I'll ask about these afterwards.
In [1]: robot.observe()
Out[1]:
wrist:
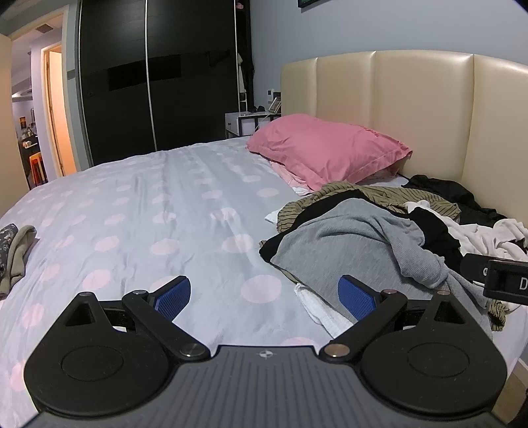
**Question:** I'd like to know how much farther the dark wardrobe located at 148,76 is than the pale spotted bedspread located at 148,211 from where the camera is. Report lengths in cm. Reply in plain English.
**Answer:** The offset in depth of the dark wardrobe located at 148,76 relative to the pale spotted bedspread located at 148,211 is 121.1 cm.

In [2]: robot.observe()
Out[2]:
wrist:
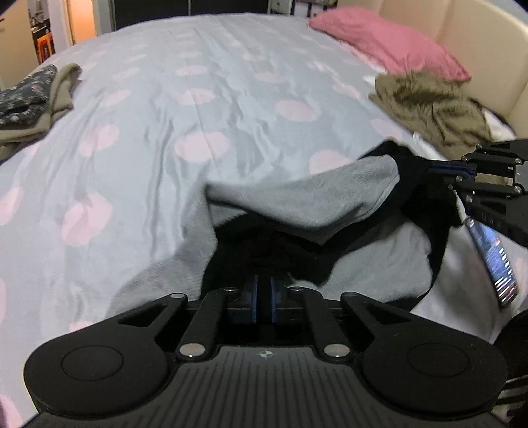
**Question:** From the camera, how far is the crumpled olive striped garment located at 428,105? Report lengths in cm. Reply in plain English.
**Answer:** The crumpled olive striped garment located at 428,105 sits 39.0 cm from the camera.

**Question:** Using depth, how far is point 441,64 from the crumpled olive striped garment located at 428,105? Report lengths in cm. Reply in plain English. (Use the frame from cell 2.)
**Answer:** Straight-line distance, point 441,64 to the crumpled olive striped garment located at 428,105: 54.3 cm.

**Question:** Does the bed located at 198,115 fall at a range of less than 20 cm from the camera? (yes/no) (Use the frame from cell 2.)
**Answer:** no

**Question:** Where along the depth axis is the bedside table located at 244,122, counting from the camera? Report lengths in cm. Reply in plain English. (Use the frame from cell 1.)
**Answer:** The bedside table located at 244,122 appears at a camera distance of 177.2 cm.

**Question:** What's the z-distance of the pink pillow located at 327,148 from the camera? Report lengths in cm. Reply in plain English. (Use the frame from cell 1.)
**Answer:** The z-distance from the camera to the pink pillow located at 327,148 is 82.1 cm.

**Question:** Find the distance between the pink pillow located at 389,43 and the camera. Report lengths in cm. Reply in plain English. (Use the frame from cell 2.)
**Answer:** From where the picture was taken, the pink pillow located at 389,43 is about 63.8 cm away.

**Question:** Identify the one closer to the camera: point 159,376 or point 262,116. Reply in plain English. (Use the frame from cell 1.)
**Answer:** For point 159,376 versus point 262,116, closer to the camera is point 159,376.

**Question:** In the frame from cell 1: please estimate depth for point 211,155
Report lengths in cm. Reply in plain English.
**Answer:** Seen from the camera, point 211,155 lies at a depth of 126.8 cm.

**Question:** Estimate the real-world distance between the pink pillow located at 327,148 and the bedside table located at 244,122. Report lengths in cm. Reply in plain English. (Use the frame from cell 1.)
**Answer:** distance from the pink pillow located at 327,148 to the bedside table located at 244,122 is roughly 113.4 cm

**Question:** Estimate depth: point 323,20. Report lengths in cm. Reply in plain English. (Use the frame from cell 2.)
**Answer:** Along the camera's viewing axis, point 323,20 is 86.6 cm out.

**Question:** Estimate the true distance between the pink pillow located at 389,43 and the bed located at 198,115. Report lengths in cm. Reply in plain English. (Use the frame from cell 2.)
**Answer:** The distance separating the pink pillow located at 389,43 and the bed located at 198,115 is roughly 79.5 cm.

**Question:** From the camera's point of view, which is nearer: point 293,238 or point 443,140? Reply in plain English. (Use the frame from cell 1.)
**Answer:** Looking at point 293,238 and point 443,140, what sits nearer the lens is point 293,238.

